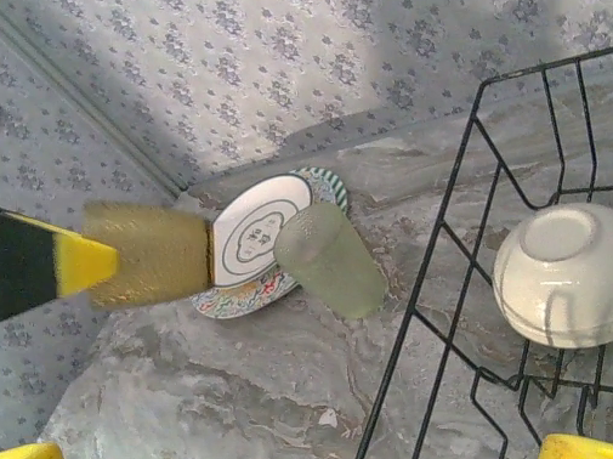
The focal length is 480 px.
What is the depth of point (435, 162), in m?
0.585
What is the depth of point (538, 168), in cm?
48.8
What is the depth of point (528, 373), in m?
0.377
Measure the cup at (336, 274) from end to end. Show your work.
Real span ≈ 12.9 cm
Endpoints: (295, 215), (365, 316)
Apparent span = √((365 − 295)² + (316 − 215)²) = 123 px
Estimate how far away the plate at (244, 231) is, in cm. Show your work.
Real span ≈ 19.5 cm
Endpoints: (217, 287), (285, 174)
Apparent span = √((285 − 217)² + (287 − 174)²) = 132 px
Depth = focal length × real span / apparent span = 480 × 19.5 / 132 = 70.9 cm
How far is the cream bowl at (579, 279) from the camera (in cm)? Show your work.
Real span ≈ 10.2 cm
Endpoints: (579, 203), (579, 347)
Apparent span = 347 − 203 = 144 px
Depth = focal length × real span / apparent span = 480 × 10.2 / 144 = 34.0 cm
